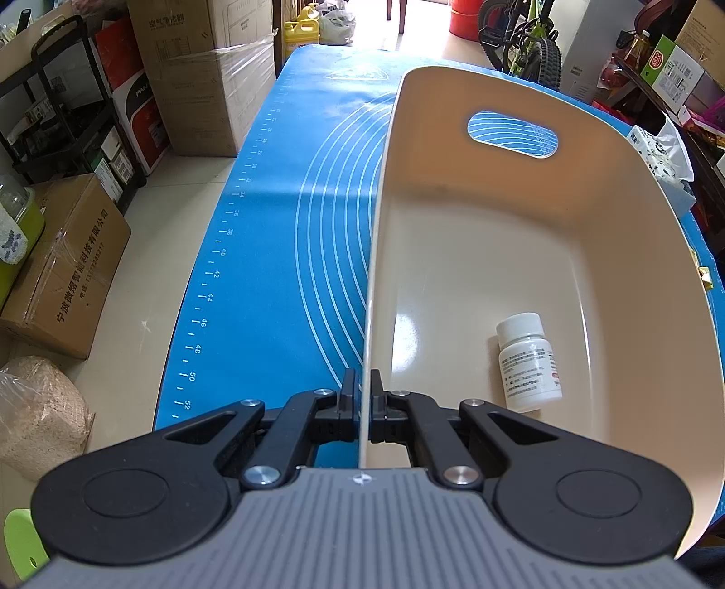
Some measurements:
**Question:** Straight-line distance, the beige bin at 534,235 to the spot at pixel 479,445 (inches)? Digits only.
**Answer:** 10

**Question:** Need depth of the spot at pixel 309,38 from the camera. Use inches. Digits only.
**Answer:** 41

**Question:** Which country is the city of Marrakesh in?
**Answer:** Morocco

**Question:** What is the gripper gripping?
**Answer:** The beige bin's rim

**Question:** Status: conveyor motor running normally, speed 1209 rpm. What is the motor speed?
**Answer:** The motor speed is 1209 rpm.

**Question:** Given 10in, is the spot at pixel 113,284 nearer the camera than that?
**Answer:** No.

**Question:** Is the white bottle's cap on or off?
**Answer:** On, closed

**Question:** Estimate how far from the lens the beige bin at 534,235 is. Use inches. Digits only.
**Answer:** 11

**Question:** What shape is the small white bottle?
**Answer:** The small white bottle is cylindrical.

